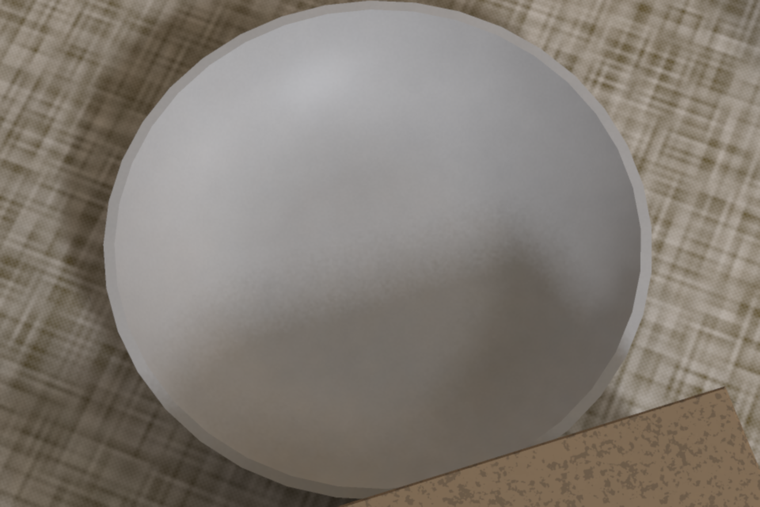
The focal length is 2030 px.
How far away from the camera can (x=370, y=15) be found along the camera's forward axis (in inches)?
23.05

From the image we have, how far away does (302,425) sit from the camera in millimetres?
554

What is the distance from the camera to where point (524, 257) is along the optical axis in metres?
0.58

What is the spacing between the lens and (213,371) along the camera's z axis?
1.829 feet

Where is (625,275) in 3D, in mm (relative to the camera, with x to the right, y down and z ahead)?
(67, 6, 556)

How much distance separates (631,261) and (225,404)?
11.8cm

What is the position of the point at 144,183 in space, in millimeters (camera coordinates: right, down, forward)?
(-66, -20, 568)

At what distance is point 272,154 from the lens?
0.59m

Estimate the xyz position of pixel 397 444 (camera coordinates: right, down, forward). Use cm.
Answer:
(0.5, 5.2, 55.0)

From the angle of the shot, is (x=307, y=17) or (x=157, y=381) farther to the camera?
(x=307, y=17)

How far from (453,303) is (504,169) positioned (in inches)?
1.73

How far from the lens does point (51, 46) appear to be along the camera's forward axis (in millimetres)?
614

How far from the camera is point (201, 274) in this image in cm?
57.4

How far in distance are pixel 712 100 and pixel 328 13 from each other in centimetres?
11.8

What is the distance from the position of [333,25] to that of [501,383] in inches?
4.53

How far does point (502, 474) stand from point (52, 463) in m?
0.15

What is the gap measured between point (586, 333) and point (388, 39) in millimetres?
106

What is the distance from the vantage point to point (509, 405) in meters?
0.55

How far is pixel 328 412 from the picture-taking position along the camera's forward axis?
22.00 inches
